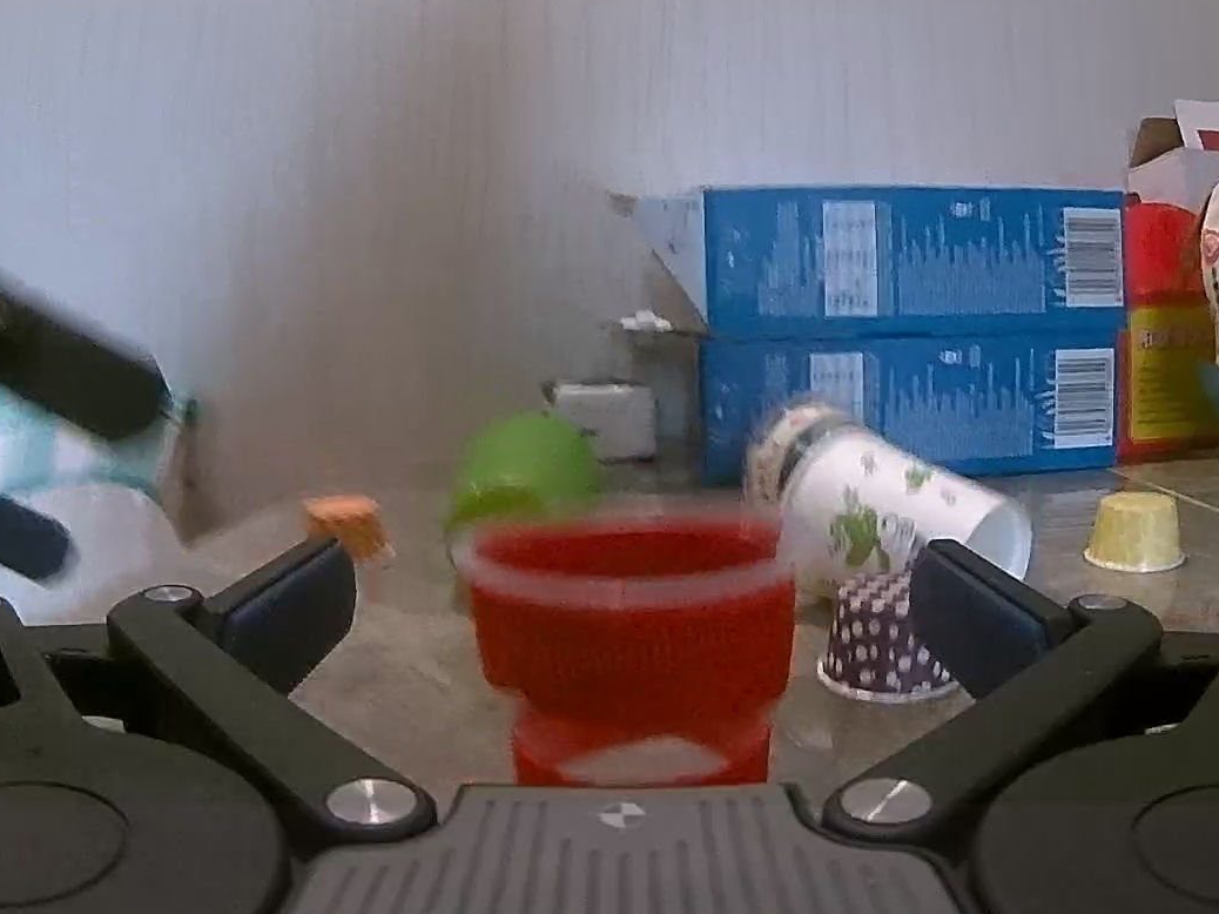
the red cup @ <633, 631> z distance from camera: 14.5 cm
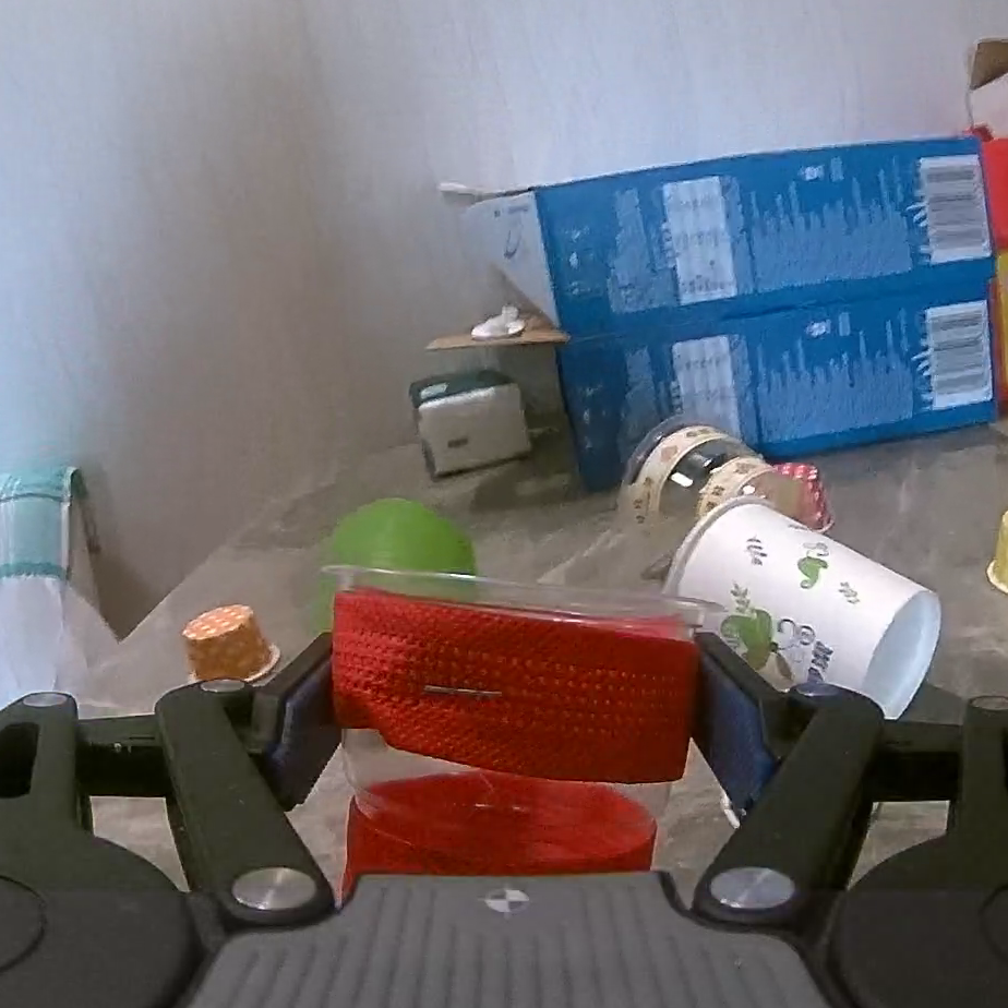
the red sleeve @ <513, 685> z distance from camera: 11.9 cm
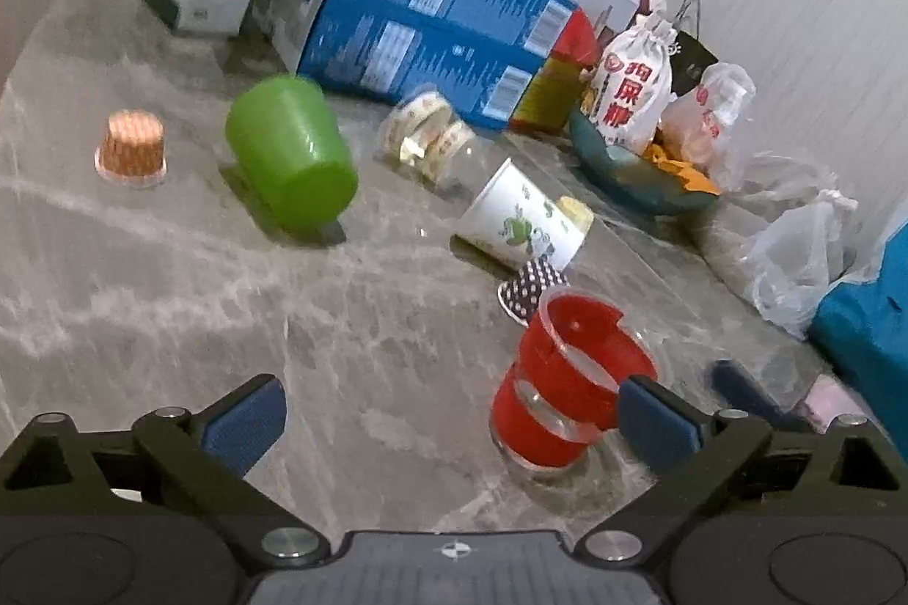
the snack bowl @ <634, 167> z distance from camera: 64.6 cm
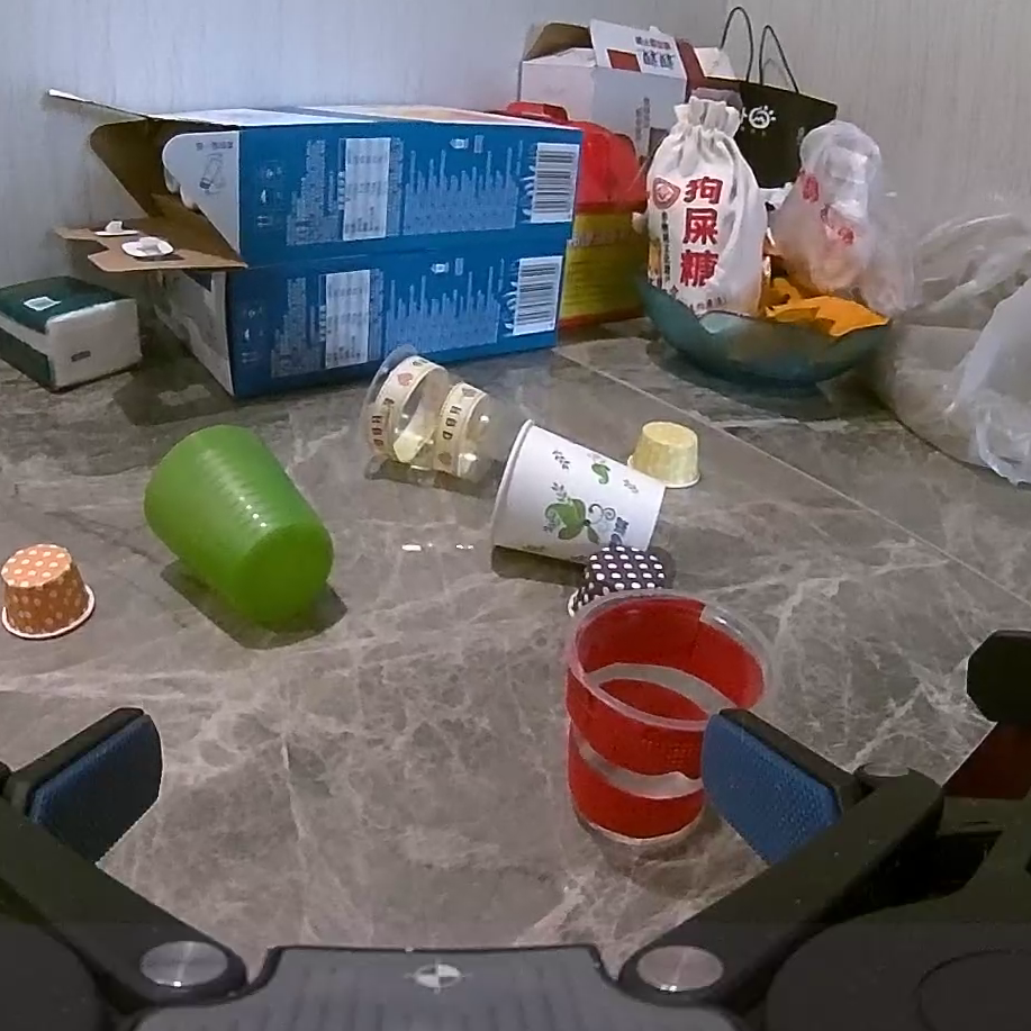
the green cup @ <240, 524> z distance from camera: 37.5 cm
